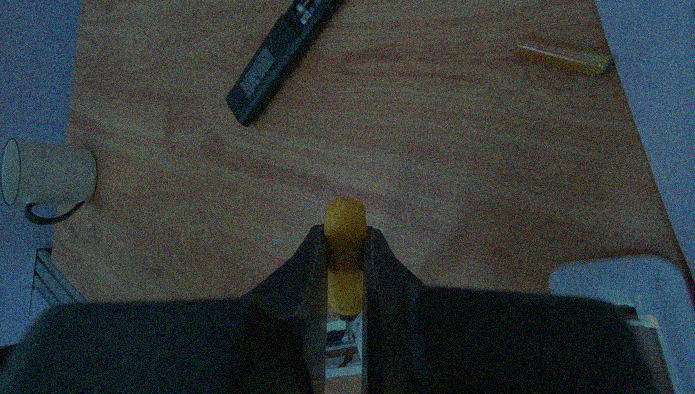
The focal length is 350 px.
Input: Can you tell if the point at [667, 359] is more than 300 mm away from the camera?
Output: No.
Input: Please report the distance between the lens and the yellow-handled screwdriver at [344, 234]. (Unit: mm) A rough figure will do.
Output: Roughly 125 mm.
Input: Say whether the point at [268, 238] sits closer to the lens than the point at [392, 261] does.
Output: No.
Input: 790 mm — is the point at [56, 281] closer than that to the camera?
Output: Yes.
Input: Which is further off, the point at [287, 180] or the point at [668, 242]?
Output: The point at [287, 180] is further.
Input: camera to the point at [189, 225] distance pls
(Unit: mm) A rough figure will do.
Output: It's roughly 369 mm from the lens.
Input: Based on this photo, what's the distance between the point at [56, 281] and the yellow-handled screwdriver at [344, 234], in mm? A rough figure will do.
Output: The distance is about 686 mm.
